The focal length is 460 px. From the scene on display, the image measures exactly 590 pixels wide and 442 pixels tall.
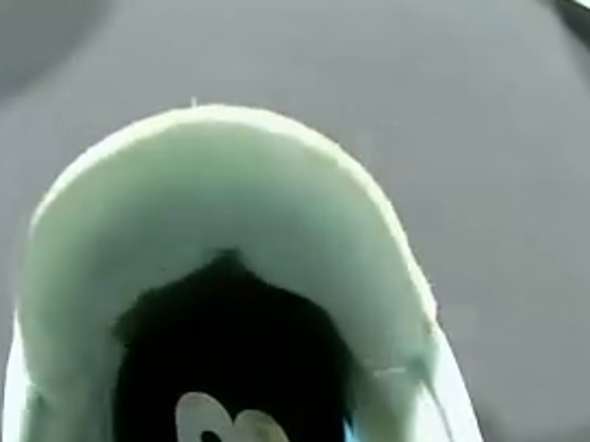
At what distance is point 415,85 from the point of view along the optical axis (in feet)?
0.687

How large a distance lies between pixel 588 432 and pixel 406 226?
0.119 meters

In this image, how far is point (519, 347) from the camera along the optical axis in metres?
0.161

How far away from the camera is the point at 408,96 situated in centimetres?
20.5

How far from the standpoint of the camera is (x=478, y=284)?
0.170 meters

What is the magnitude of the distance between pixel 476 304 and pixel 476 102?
10.5 centimetres

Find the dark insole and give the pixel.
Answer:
(222,371)

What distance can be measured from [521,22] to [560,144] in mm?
100

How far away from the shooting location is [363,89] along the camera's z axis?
202 mm

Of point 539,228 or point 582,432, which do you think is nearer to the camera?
point 582,432

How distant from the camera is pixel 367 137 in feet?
0.627

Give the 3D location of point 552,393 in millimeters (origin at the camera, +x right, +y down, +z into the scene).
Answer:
(103, 67, 154)

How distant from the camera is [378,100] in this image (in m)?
0.201

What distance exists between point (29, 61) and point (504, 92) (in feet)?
0.785

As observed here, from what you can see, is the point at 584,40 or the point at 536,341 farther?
the point at 584,40

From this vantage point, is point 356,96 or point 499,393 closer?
point 499,393

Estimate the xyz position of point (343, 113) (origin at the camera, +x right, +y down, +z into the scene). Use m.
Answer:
(0.020, -0.047, 0.194)

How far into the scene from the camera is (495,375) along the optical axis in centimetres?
15.5
